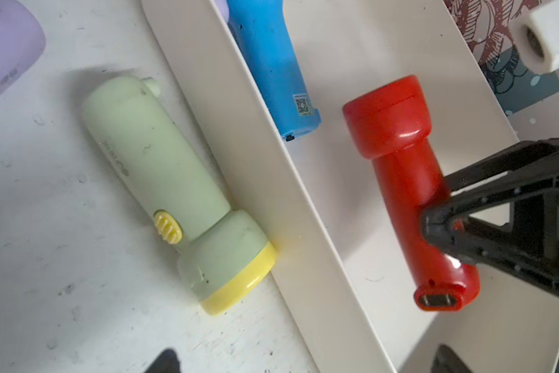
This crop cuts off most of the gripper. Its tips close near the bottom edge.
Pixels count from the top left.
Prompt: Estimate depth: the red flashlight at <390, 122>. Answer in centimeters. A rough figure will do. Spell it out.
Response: twenty centimetres

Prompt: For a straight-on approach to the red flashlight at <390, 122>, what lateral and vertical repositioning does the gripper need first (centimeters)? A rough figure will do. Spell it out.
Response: right four centimetres and up one centimetre

